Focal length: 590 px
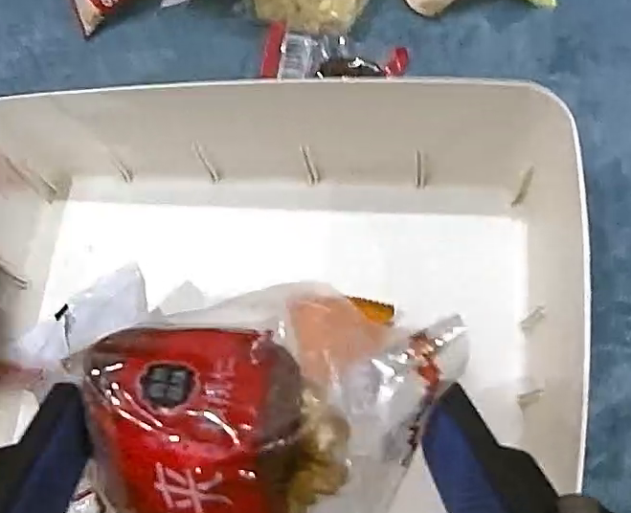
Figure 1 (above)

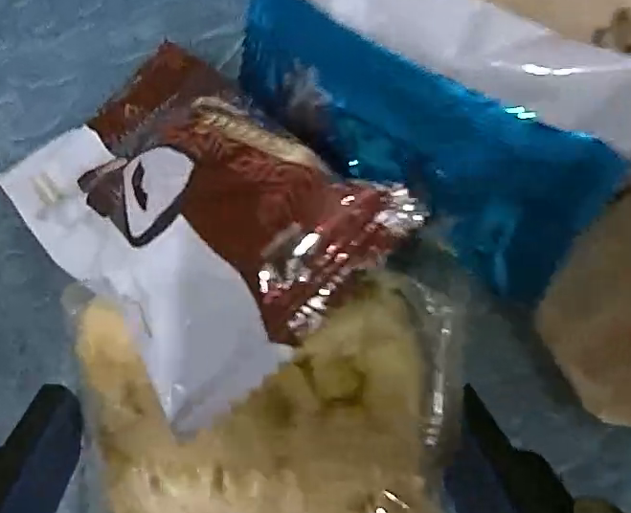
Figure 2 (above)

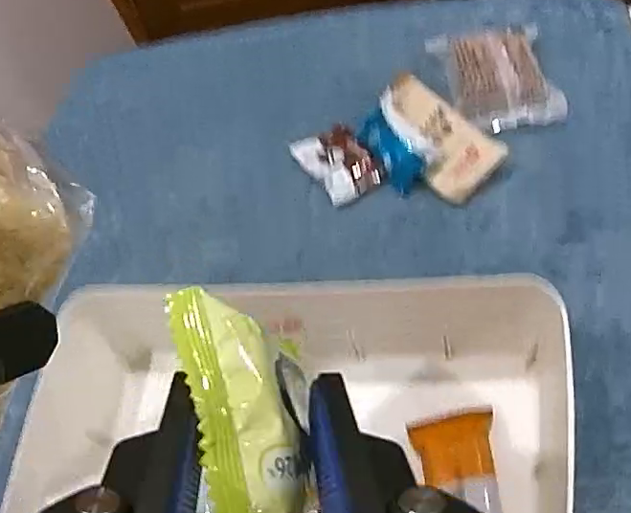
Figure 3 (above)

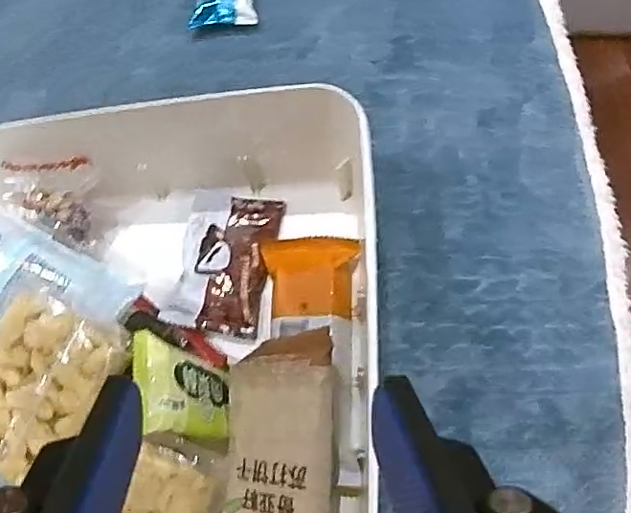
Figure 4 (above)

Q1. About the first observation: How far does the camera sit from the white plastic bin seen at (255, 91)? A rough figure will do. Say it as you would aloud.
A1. Twenty-six centimetres

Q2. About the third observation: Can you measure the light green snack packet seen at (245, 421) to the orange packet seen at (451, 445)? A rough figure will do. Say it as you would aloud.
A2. Twenty-four centimetres

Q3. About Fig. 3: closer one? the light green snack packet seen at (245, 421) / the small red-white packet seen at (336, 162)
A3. The light green snack packet

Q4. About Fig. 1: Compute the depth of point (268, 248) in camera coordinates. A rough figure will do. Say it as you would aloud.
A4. Thirty-two centimetres

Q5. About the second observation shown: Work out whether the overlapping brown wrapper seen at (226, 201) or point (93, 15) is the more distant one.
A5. Point (93, 15)

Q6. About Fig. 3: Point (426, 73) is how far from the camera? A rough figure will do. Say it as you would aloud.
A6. Fifty-three centimetres

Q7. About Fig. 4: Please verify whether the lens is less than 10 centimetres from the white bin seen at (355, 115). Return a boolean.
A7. False

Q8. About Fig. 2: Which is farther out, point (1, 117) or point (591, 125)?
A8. Point (1, 117)

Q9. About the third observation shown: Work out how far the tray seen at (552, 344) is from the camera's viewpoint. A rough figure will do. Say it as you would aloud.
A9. Thirty centimetres

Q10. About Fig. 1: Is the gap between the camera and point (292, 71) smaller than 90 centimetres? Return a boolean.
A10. True

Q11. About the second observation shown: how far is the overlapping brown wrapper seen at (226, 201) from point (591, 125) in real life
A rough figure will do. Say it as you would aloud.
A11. Five centimetres

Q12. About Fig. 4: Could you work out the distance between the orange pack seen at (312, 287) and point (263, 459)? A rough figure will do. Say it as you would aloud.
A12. Nine centimetres

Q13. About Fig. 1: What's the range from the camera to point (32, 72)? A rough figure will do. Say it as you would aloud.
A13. Forty centimetres

